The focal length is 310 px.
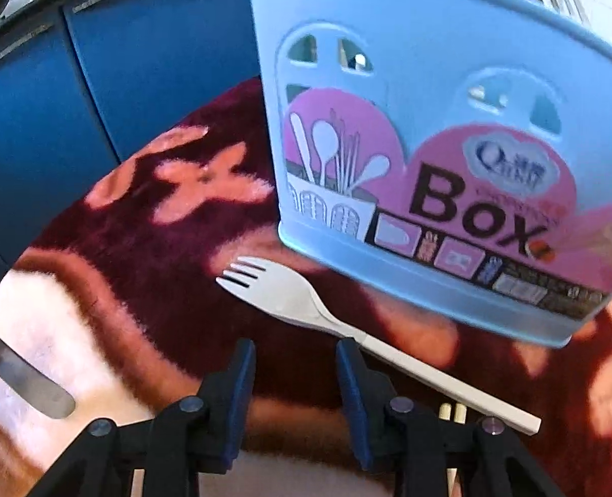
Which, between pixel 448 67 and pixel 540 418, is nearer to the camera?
pixel 448 67

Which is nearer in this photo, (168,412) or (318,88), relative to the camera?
(168,412)

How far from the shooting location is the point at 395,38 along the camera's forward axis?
0.071 m

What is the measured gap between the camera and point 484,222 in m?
0.099

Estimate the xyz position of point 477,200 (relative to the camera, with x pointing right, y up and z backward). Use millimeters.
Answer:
(58, 17, -93)

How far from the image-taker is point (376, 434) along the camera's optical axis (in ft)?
0.220

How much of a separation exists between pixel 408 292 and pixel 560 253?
0.249 ft

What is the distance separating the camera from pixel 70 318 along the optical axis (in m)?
0.133

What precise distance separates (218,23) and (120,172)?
36.1 centimetres

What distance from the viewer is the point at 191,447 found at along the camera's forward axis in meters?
0.059

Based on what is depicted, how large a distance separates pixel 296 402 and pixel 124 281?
0.371 feet

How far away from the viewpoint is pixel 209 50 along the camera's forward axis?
438 mm

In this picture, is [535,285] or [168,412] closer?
[168,412]

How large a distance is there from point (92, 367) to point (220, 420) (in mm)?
96

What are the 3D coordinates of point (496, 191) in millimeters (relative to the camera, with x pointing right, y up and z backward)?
(62, 20, -87)

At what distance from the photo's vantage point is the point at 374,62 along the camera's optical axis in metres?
0.080

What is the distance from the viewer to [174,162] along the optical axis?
0.773 feet

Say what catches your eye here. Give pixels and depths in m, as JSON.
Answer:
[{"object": "dark red flowered blanket", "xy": [172, 265], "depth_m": 0.160}, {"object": "white plastic fork", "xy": [309, 304], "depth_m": 0.139}]
